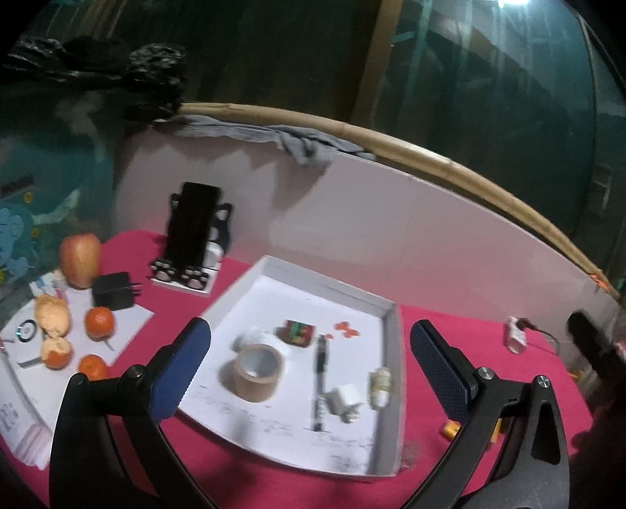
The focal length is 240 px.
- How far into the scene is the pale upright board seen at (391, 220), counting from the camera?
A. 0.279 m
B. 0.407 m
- B. 0.407 m
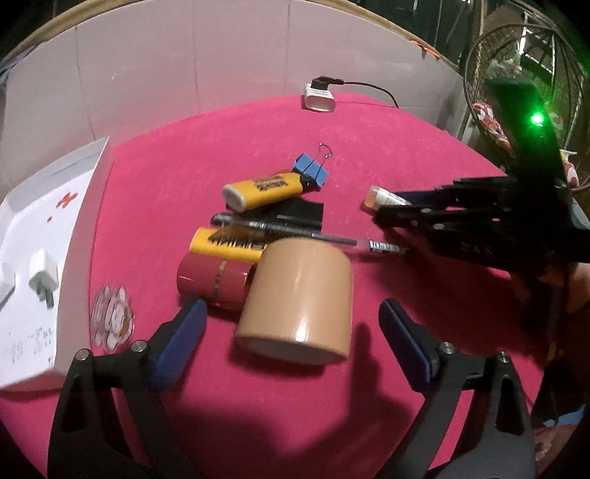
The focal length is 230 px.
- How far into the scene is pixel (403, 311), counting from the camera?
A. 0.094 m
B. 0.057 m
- A. 0.094 m
